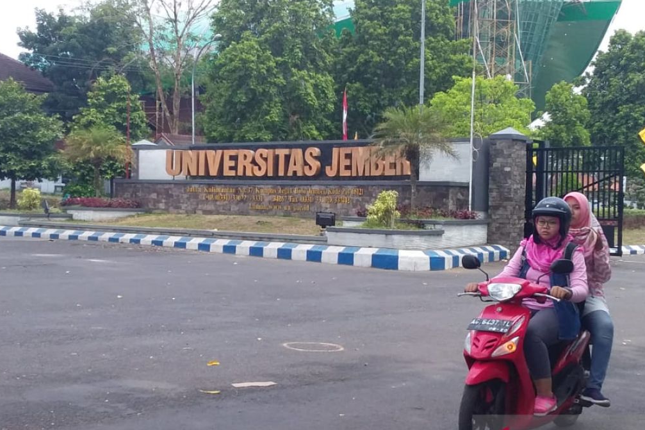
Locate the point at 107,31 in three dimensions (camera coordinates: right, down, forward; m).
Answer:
(-12.80, -10.94, 48.25)

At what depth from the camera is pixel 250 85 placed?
36.3 meters

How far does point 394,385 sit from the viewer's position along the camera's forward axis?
19.9 ft

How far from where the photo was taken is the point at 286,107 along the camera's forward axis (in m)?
38.1

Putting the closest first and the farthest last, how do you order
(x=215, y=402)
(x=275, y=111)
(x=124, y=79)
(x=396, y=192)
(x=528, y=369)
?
(x=528, y=369) < (x=215, y=402) < (x=396, y=192) < (x=275, y=111) < (x=124, y=79)

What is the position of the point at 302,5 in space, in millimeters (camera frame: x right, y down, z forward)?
(-934, -9554, 36858)

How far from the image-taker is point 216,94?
3889cm

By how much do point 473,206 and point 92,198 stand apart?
13.7 meters

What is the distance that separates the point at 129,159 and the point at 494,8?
100 ft

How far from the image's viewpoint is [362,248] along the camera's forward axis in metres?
17.0

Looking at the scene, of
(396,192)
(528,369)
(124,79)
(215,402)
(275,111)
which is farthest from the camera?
(124,79)

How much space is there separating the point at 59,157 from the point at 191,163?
10218 millimetres

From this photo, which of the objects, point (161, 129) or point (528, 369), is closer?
point (528, 369)

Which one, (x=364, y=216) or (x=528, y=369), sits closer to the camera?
(x=528, y=369)

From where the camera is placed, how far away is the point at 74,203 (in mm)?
27501

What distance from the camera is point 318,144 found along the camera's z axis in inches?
931

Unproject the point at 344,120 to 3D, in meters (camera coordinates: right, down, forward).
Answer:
(0.77, -3.37, 28.71)

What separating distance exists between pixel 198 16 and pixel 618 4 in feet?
97.8

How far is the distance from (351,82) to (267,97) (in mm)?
5591

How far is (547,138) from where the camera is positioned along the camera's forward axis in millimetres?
39216

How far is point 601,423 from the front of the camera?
203 inches

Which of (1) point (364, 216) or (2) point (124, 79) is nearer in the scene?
(1) point (364, 216)

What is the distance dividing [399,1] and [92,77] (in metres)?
20.1
